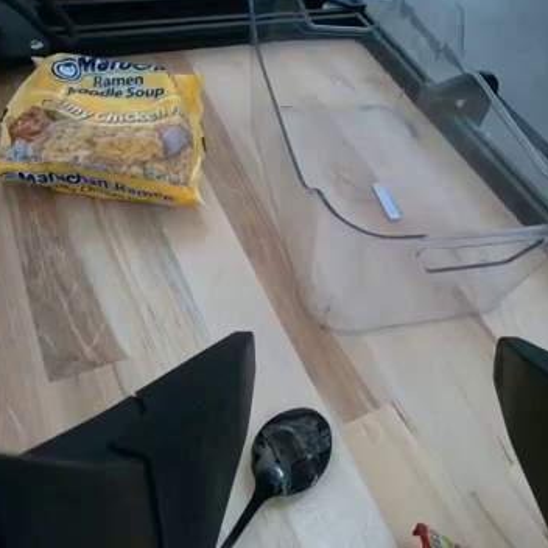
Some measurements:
(1) Would an arrow drawn from the gripper pointing toward the yellow ramen packet at 103,114 aim to the left or right?
[A] right [B] left
Solution: [B] left
(2) If the left and right halves of the photo were swapped, would the yellow ramen packet at 103,114 end up in the left half?
[A] no [B] yes
Solution: [A] no
(3) If a horizontal line sweeps up the photo from its bottom edge, which would it touch first, the black spoon at 293,444 or the yellow ramen packet at 103,114?
[A] the black spoon [B] the yellow ramen packet
Solution: [A] the black spoon
(4) Moving your eyes downward from the top of the picture, which do you hit first: the yellow ramen packet at 103,114 or the black spoon at 293,444?
[A] the black spoon [B] the yellow ramen packet
Solution: [B] the yellow ramen packet
